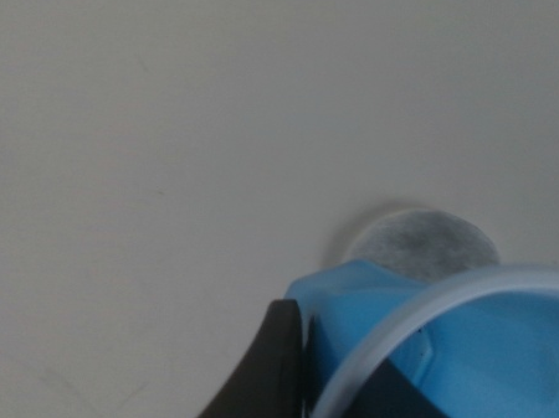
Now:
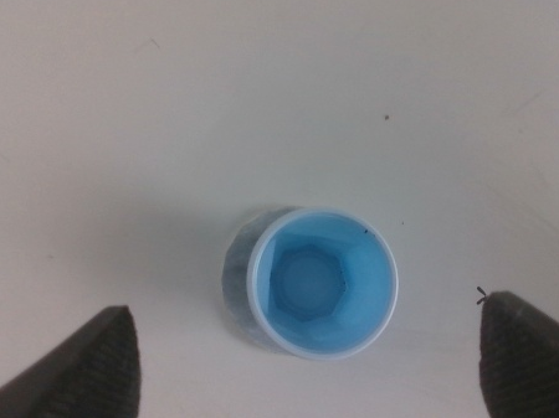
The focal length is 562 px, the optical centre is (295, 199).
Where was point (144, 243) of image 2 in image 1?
[293, 210]
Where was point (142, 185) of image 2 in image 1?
[306, 145]
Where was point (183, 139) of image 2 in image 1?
[359, 105]
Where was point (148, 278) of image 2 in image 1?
[287, 249]
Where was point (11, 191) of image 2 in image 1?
[169, 111]
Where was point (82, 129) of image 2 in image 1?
[259, 64]
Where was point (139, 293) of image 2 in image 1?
[274, 262]
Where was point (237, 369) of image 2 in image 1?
hidden
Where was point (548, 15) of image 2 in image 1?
out of view
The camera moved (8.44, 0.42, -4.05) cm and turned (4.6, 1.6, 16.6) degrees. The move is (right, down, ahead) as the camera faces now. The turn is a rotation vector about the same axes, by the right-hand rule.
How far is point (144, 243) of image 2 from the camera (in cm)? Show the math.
Match in image 1: (293, 210)
Lens distortion: small
With the camera's turn undone = (293, 210) rotated by (-4.6, -1.6, -16.6) degrees = (287, 257)
Parallax in x = 287 − 144 = 143 px
Pixels from centre = 287 − 295 = -8 px
Depth = (focal length × move right − pixels from centre × move ahead) / parallax = (562 × 8.44 − (-8) × (-4.05)) / 143 = (4743.28 − 32.4) / 143 = 4710.88 / 143 = 32.9 cm
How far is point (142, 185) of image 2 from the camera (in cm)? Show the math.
Match in image 1: (306, 145)
Lens distortion: small
With the camera's turn undone = (306, 145) rotated by (-4.6, -1.6, -16.6) degrees = (281, 191)
Parallax in x = 281 − 142 = 139 px
Pixels from centre = 281 − 295 = -14 px
Depth = (focal length × move right − pixels from centre × move ahead) / parallax = (562 × 8.44 − (-14) × (-4.05)) / 139 = (4743.28 − 56.7) / 139 = 4686.58 / 139 = 33.7 cm
